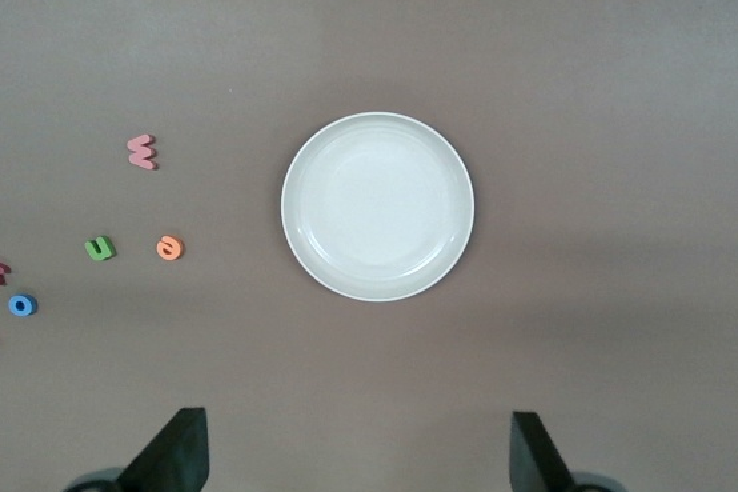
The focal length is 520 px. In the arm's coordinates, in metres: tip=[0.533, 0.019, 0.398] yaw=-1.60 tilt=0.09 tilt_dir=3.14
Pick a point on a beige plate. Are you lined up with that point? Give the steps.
Beige plate: pixel (378, 207)
Where the gripper would land: (382, 214)
Gap right in the picture: about -0.004 m
Gap up in the picture: about 0.008 m
Picture right, in the arm's axes = (cos(yaw), sin(yaw)) = (cos(-1.60), sin(-1.60)) = (-0.029, -1.000)
Picture up, in the arm's axes = (-sin(yaw), cos(yaw)) = (1.000, -0.029)
Move = gap right * picture right + gap up * picture up = -0.004 * (-0.029, -1.000) + 0.008 * (1.000, -0.029) = (0.008, 0.004) m
Goal = tip + move = (0.533, 0.019) + (0.008, 0.004) = (0.541, 0.023) m
Distance to move = sqrt(0.008^2 + 0.004^2) = 0.009 m
Lined up (within 0.02 m)? 0.009 < 0.02, so yes
